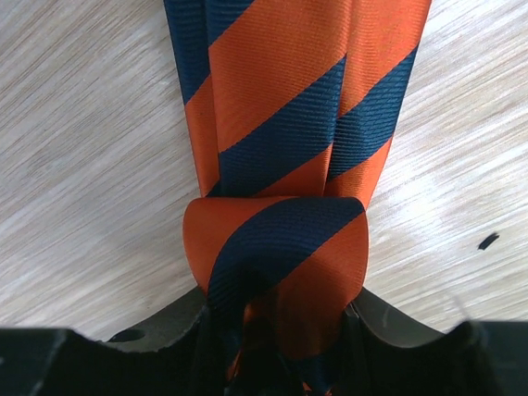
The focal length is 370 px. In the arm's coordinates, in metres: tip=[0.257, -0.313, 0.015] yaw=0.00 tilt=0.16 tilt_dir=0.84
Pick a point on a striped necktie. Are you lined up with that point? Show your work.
Striped necktie: pixel (295, 68)
Going straight down, the gripper lands at: (279, 243)
Offset right in the picture ≈ 0.002 m
Offset up in the picture ≈ 0.084 m
Picture right, in the arm's axes = (cos(yaw), sin(yaw)) = (cos(0.00), sin(0.00)) = (1.000, 0.000)
Picture up, in the arm's axes = (-sin(yaw), cos(yaw)) = (0.000, 1.000)
Move = offset right * picture right + offset up * picture up = 0.002 * (1.000, 0.000) + 0.084 * (0.000, 1.000) = (0.002, 0.084) m
New position = tip + move = (0.257, -0.313) + (0.002, 0.084) = (0.259, -0.229) m
Distance to move = sqrt(0.002^2 + 0.084^2) = 0.084 m
Lined up (within 0.02 m)? 0.084 >= 0.02, so no
